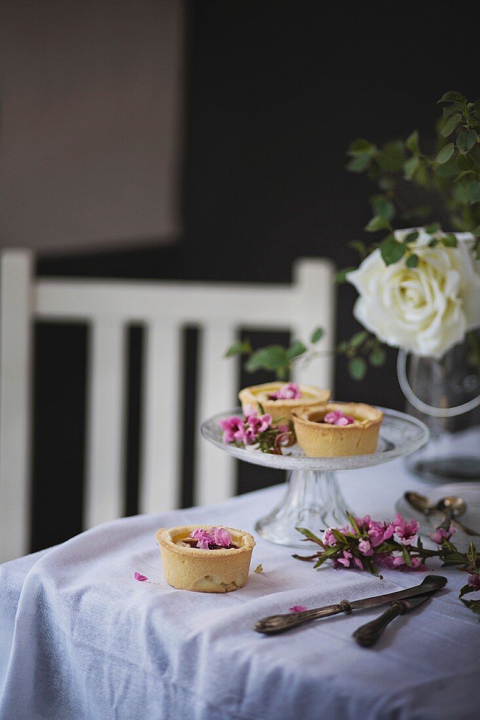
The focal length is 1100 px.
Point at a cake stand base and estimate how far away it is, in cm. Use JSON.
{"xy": [305, 508], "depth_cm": 100.3}
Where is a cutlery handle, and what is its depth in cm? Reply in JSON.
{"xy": [298, 618], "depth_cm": 81.5}
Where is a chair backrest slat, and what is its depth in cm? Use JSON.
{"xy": [105, 423], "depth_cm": 160.3}
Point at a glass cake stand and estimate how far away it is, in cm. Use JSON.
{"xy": [319, 474], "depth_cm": 101.0}
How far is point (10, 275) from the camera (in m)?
1.566
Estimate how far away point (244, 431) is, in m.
0.963
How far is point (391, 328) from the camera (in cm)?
110.1
